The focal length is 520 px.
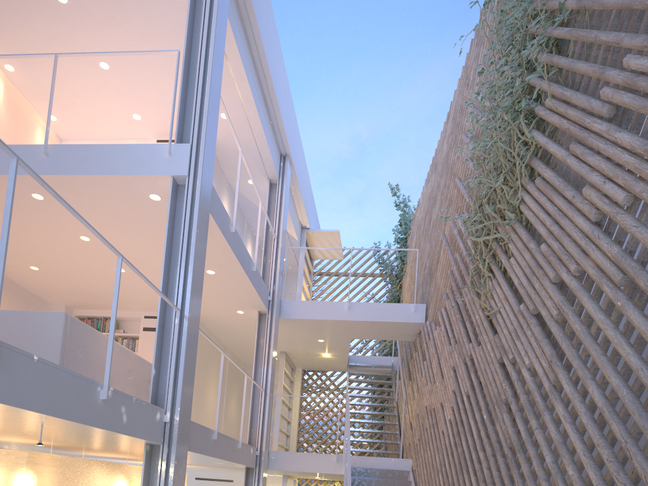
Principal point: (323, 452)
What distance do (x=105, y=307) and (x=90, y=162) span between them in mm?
2117

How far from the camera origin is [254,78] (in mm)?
3594

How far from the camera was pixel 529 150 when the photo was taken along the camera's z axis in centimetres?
205

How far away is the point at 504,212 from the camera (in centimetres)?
234

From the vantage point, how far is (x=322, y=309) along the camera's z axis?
4520mm

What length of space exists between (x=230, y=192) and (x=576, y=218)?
3791mm

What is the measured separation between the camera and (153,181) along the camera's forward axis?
103 inches

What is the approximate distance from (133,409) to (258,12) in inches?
111

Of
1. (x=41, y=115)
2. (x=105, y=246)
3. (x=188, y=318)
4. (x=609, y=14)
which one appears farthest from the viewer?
(x=41, y=115)

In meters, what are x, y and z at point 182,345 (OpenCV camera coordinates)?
(-0.67, -0.51, 2.48)

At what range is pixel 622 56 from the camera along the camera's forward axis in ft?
5.04

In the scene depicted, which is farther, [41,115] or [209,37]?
[41,115]

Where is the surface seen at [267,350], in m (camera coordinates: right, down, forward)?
(-0.47, -0.85, 4.37)

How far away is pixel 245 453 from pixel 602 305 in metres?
2.84

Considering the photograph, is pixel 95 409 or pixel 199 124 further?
pixel 199 124

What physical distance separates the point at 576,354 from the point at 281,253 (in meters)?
3.41

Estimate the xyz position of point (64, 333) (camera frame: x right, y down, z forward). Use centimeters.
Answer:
(-110, -50, 221)

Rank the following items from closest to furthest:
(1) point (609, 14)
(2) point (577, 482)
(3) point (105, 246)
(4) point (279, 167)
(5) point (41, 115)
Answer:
1. (2) point (577, 482)
2. (1) point (609, 14)
3. (3) point (105, 246)
4. (5) point (41, 115)
5. (4) point (279, 167)

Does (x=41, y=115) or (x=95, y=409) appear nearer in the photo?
(x=95, y=409)

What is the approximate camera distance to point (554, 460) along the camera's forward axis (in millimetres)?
1692

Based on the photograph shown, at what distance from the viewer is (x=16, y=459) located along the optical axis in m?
2.71

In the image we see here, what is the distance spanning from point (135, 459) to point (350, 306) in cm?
223

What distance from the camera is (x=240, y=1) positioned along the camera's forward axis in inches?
123
